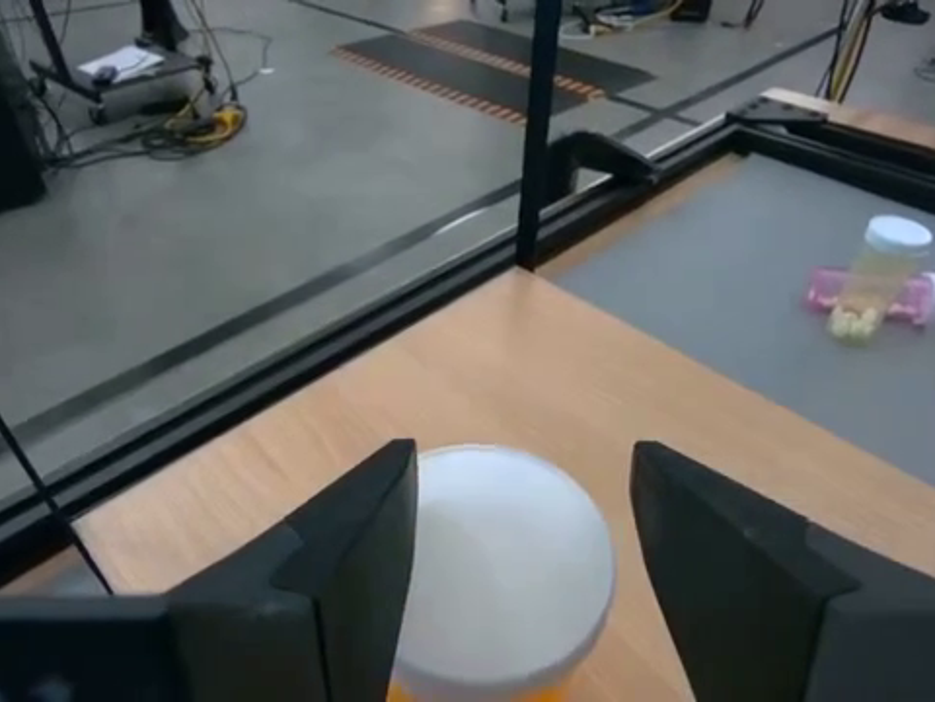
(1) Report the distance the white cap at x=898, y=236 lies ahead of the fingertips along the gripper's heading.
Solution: Approximately 0.191 m.
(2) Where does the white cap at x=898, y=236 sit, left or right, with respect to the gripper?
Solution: Right for the white cap at x=898, y=236.
